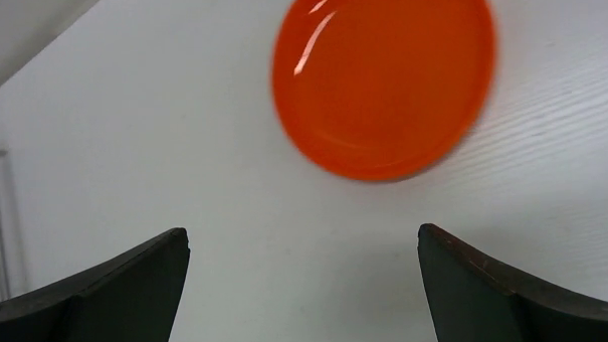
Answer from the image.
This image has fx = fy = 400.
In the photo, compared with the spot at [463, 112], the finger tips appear lower.
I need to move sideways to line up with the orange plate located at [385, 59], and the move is 51 millimetres right.
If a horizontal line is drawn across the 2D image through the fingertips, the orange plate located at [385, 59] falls above it.
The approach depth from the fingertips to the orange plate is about 144 millimetres.
